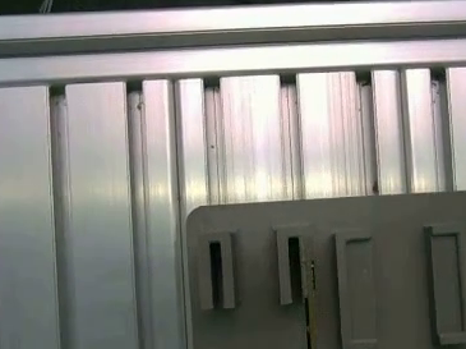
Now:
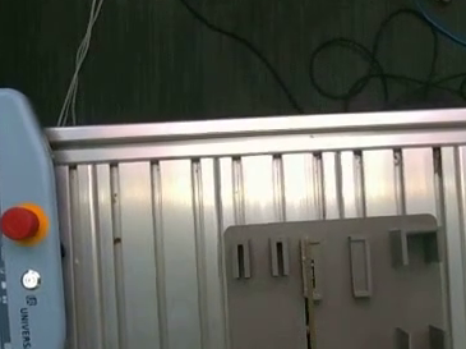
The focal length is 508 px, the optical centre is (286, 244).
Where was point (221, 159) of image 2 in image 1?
[183, 81]
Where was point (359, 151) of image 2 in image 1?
[440, 69]
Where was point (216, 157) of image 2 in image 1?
[173, 79]
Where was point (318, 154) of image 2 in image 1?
[365, 73]
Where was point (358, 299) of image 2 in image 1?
out of view
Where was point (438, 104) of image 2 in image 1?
out of view
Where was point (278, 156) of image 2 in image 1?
[291, 77]
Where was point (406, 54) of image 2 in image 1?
hidden
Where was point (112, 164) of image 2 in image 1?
out of view
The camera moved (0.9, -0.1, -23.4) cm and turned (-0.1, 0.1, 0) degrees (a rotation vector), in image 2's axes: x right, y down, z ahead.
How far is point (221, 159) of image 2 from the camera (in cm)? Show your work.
In image 1: (183, 81)
Lens distortion: small
With the camera's turn undone = (183, 81) rotated by (0.1, -0.1, 0) degrees = (182, 80)
Shift in y = 80 - 159 = -79 px
Pixels from centre = 80 - 244 = -164 px
Depth = (focal length · move down - pixels from centre · move ahead) / shift = (508 · (-0.1) - (-164) · (-23.4)) / (-79) = (-50.8 - 3837.6) / (-79) = -3888.4 / (-79) = 49.2 cm
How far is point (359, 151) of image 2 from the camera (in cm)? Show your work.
In image 1: (440, 69)
Lens distortion: small
With the camera's turn undone = (440, 69) rotated by (0.1, -0.1, 0) degrees = (439, 68)
Shift in y = 68 - 151 = -83 px
Pixels from centre = 68 - 244 = -176 px
Depth = (focal length · move down - pixels from centre · move ahead) / shift = (508 · (-0.1) - (-176) · (-23.4)) / (-83) = (-50.8 - 4118.4) / (-83) = -4169.2 / (-83) = 50.2 cm
